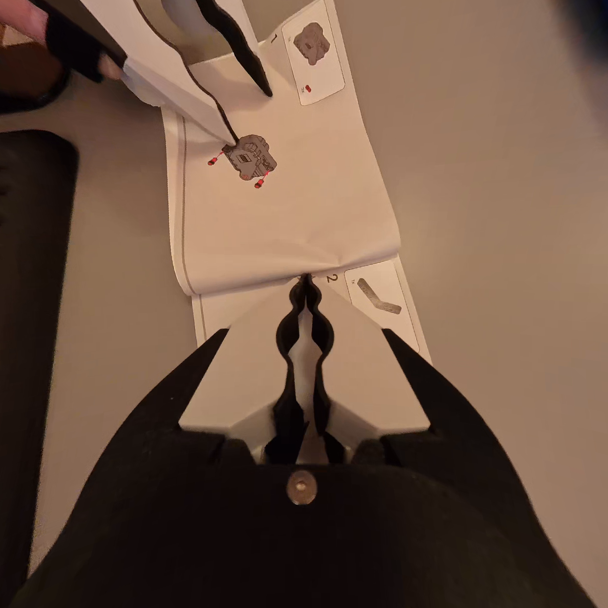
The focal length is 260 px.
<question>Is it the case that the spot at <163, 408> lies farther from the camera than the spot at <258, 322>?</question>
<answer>nope</answer>
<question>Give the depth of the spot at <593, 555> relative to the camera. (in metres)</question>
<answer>0.120</answer>
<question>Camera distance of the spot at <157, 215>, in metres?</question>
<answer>0.176</answer>
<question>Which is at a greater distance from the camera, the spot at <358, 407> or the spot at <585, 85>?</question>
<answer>spot at <585, 85></answer>
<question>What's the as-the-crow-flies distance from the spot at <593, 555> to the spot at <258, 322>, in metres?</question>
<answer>0.187</answer>
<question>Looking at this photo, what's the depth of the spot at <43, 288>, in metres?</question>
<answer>0.164</answer>
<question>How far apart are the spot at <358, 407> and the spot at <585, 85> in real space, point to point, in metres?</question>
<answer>0.251</answer>
